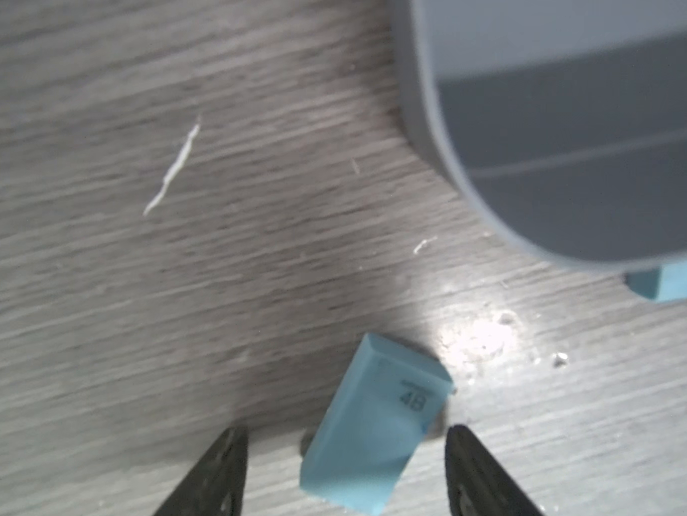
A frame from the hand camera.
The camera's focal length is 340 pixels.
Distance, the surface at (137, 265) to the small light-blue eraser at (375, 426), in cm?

7.0 centimeters

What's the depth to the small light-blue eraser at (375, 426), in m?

0.085 meters

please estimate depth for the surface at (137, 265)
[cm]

8.1 centimeters

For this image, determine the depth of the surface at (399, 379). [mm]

83 millimeters

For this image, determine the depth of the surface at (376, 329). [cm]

9.0 centimeters

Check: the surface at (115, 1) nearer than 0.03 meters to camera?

nope

